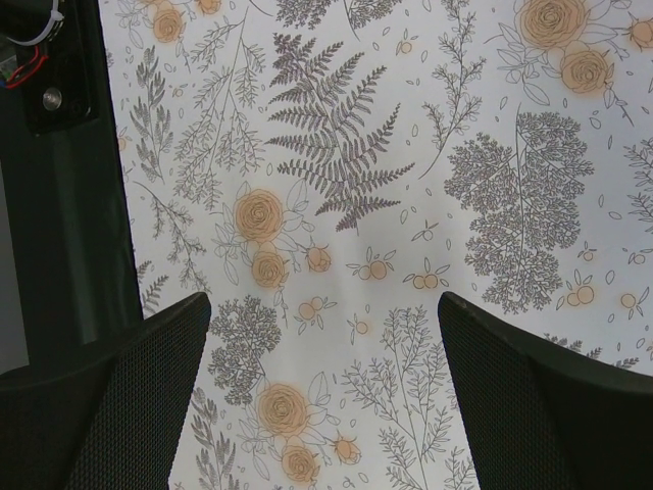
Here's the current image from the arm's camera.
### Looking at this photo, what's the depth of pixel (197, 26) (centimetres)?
31.5 cm

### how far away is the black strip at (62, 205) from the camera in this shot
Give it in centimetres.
34.6 cm

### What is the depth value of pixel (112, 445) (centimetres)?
8.3 cm

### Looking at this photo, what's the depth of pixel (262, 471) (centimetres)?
30.4 cm

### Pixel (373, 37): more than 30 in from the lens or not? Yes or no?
No

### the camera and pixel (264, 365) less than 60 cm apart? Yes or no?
Yes

